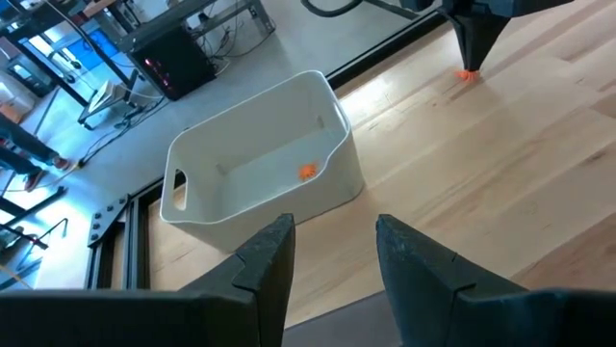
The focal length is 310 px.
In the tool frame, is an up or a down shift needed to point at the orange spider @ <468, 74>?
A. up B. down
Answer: A
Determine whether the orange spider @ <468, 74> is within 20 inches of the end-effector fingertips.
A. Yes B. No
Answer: A
